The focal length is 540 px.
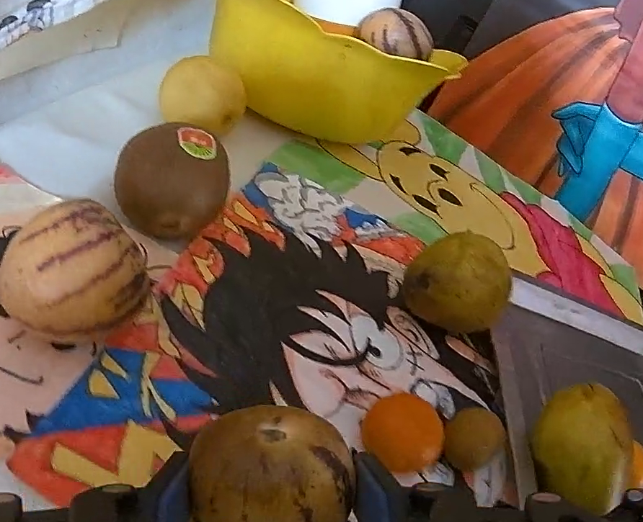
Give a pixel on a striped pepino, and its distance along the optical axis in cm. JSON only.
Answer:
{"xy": [74, 269], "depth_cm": 15.8}

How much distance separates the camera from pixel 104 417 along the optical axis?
16.3 cm

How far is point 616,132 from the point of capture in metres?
0.703

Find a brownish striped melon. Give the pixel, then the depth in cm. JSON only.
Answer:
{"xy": [272, 482], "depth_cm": 12.6}

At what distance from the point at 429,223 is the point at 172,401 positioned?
0.254 metres

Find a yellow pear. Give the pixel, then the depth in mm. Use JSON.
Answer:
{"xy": [582, 449], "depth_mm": 205}

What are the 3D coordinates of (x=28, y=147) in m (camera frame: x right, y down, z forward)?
(-0.159, -0.068, 0.260)

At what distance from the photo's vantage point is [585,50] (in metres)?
0.656

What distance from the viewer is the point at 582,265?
0.482 m

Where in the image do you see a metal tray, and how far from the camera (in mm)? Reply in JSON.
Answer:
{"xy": [593, 341], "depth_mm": 352}

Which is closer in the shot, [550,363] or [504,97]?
[550,363]

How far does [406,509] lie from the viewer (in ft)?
0.349

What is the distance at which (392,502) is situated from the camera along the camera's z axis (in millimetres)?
109

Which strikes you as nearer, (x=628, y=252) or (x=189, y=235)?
(x=189, y=235)

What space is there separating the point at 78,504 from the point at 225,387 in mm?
113

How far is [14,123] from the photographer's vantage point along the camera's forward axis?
268 millimetres

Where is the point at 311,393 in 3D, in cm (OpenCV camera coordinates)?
(-0.4, 5.4, 21.6)

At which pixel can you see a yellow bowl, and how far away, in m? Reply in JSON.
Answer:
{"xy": [326, 82], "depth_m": 0.348}

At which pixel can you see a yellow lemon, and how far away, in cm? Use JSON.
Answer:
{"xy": [202, 93], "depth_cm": 31.2}

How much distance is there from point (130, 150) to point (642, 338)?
1.253 feet

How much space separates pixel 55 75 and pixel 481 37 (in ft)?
1.927

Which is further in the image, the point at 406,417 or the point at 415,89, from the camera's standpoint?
the point at 415,89

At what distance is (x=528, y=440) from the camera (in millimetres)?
237
